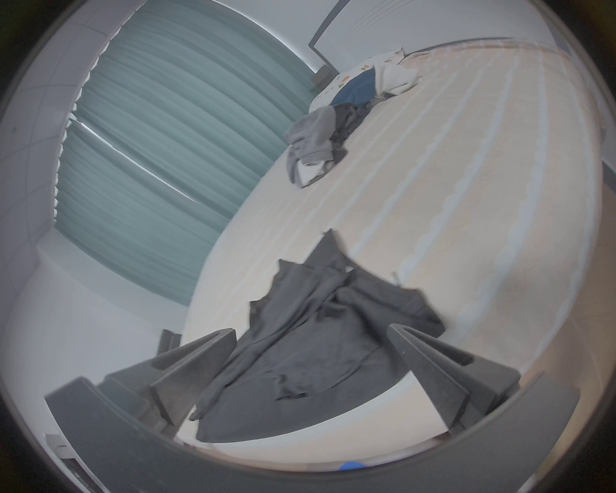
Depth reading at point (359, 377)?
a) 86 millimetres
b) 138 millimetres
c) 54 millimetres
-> b) 138 millimetres
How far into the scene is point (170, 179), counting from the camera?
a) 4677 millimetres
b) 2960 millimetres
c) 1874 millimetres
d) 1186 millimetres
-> d) 1186 millimetres
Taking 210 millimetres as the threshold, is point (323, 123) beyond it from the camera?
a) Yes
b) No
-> a) Yes
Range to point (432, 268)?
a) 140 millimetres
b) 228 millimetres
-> a) 140 millimetres
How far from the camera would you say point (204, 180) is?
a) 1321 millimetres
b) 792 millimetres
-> a) 1321 millimetres
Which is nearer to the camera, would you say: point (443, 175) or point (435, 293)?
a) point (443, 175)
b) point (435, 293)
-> b) point (435, 293)
